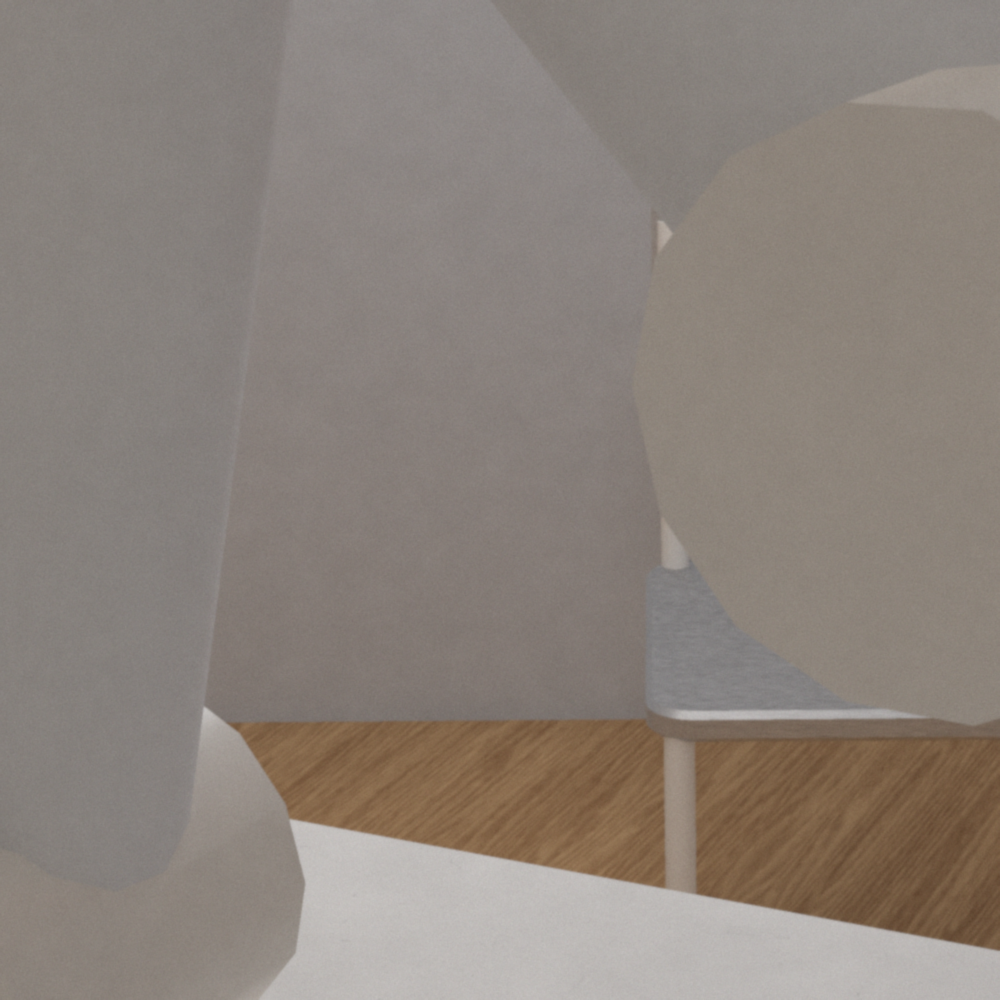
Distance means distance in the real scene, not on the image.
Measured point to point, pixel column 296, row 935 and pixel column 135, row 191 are 25.1 cm apart.
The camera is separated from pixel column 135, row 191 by 63.1 cm.
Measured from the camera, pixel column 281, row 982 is 105.5 cm away.
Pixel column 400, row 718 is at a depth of 363.1 cm.
